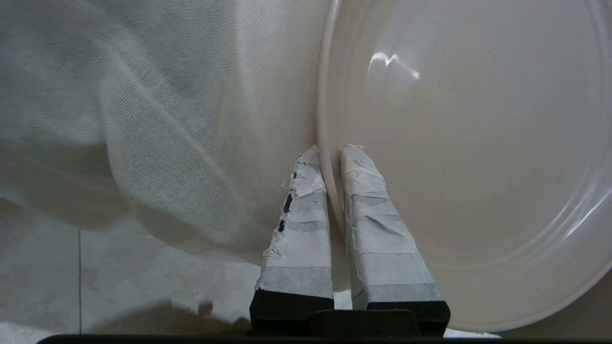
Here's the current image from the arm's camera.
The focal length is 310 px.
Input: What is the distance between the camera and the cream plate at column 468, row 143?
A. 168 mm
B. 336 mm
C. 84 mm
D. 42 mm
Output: A
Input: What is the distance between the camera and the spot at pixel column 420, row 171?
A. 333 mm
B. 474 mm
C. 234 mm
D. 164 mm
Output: D
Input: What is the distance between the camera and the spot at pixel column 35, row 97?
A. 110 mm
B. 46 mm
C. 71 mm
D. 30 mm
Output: A
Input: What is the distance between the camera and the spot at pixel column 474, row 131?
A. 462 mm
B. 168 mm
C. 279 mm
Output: B
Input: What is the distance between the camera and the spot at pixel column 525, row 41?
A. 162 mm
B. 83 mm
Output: A
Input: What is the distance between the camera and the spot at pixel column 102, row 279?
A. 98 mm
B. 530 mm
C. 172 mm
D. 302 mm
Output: B
